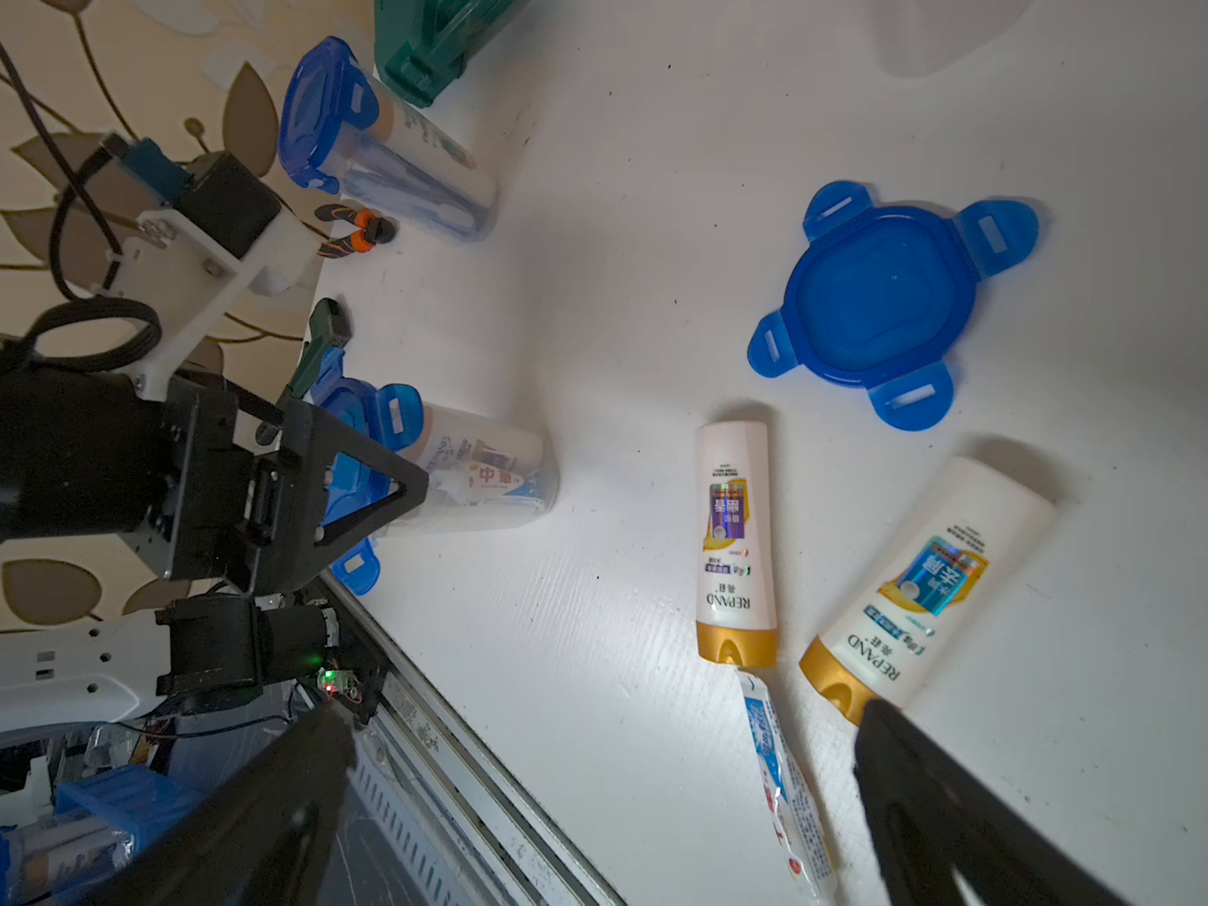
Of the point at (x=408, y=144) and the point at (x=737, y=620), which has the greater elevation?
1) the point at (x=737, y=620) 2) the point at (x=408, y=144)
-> 2
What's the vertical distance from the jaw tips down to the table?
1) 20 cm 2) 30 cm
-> 1
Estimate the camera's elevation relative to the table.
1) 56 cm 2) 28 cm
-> 2
